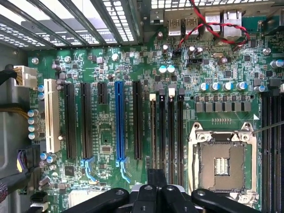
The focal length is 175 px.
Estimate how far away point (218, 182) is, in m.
0.201
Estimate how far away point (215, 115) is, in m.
0.201
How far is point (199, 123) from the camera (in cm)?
20.2
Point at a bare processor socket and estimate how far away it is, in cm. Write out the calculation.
Location: (222, 164)
Edges: (188, 163), (256, 163)
Apparent size = 256 - 188 = 68 px
Real size ≈ 7.7 cm
Depth = focal length · real size / apparent size = 175 · 7.7 / 68 = 19.8 cm
